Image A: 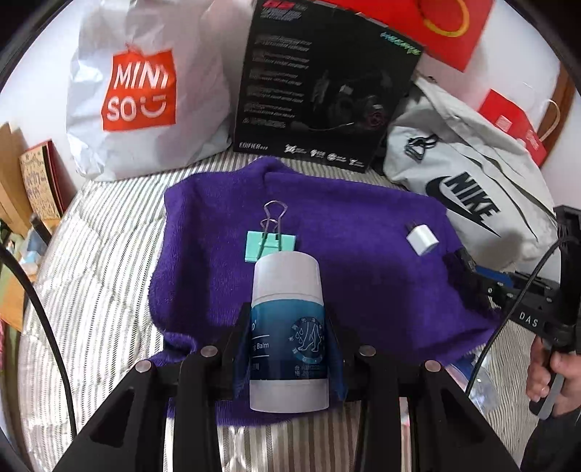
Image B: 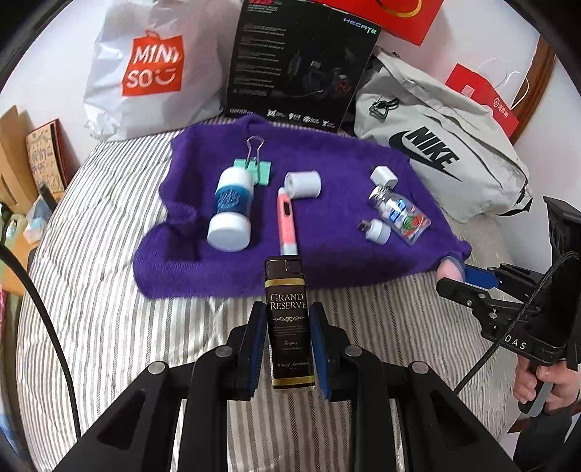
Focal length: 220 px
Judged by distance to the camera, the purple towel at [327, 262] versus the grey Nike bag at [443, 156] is closer.
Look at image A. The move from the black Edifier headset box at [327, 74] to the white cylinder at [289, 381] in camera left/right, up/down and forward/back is 4.6 centimeters to the left, 25.7 centimeters down and 12.3 centimeters back.
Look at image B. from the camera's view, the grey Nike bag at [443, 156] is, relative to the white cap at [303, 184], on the right.
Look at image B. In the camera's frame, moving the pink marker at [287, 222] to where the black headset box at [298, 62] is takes 1.6 centimeters to the right, 25.9 centimeters up and 4.2 centimeters forward.
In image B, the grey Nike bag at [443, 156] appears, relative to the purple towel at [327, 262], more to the right.
